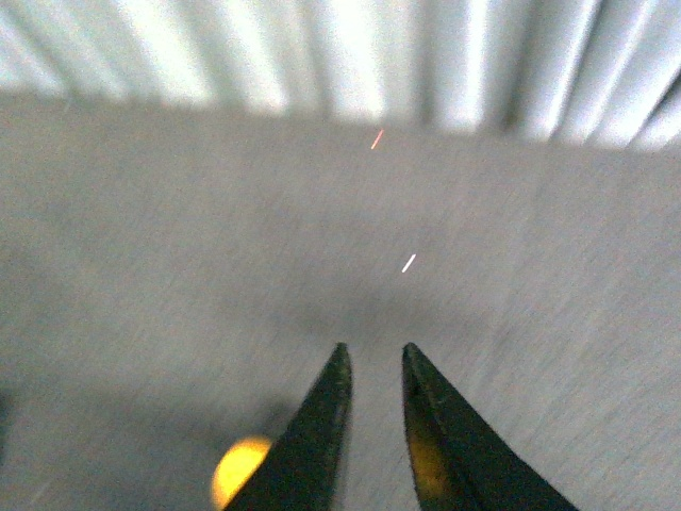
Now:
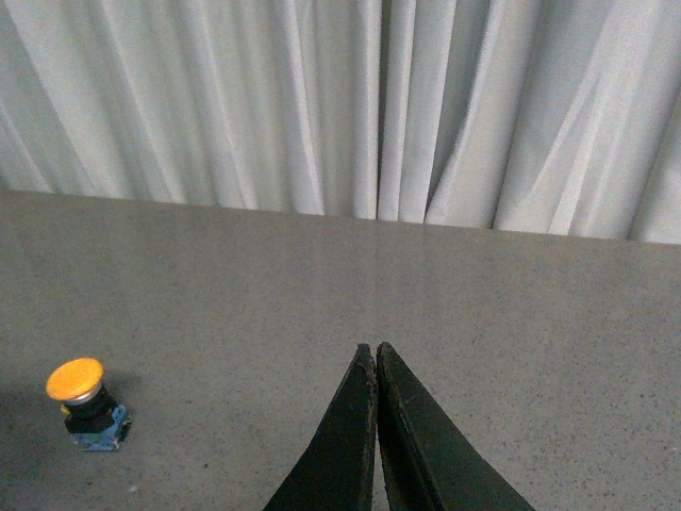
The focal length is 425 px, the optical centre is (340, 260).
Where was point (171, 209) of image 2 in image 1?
[273, 118]
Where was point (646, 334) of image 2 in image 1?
out of view
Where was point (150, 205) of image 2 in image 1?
[246, 113]
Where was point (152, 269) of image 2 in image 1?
[273, 224]
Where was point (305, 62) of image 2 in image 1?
out of view
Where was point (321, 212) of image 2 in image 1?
[474, 119]
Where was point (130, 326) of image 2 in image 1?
[266, 318]
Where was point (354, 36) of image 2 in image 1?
out of view
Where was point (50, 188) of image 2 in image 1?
[123, 89]
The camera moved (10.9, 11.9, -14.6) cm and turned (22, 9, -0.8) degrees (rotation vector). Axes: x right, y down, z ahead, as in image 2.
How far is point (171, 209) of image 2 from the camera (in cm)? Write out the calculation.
In image 1: (273, 118)
Lens distortion: small
Corrected for the turn = (273, 118) rotated by (-22, -9, 0.8) degrees = (208, 283)
Parallax in y = 283 - 209 = 74 px
Pixels from centre = 283 - 260 = 23 px
Depth = (focal length · move down - pixels from centre · move ahead) / parallax = (425 · 11.9 - 23 · (-14.6)) / 74 = (5057.5 - (-335.8)) / 74 = 5393.3 / 74 = 72.9 cm
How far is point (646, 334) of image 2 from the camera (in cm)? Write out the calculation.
In image 1: out of view, so can't triangulate
Depth ≈ 43.8 cm
